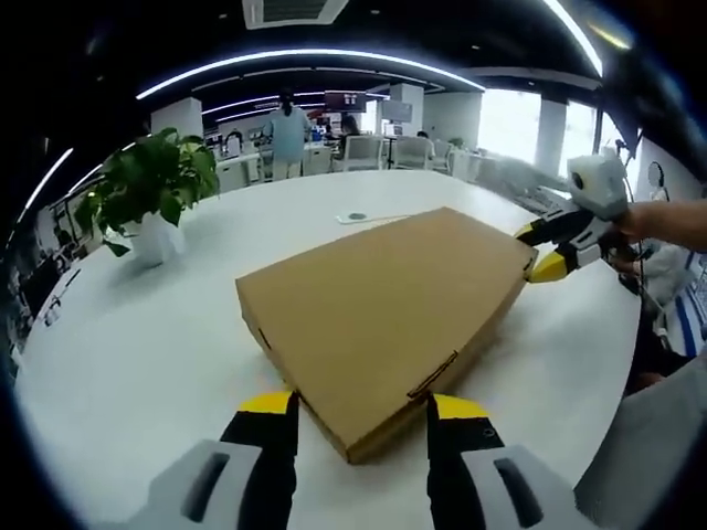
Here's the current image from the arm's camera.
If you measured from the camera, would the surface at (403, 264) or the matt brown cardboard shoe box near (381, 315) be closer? The matt brown cardboard shoe box near (381, 315) is closest.
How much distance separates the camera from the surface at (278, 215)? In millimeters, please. Estimated at 538 mm.
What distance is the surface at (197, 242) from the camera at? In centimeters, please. Roughly 44.3 cm.
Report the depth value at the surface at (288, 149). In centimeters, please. It's 222.0 cm away.
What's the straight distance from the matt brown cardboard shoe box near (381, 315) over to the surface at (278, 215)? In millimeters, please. Estimated: 501 mm.
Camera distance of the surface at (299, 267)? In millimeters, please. Close to 172 mm.
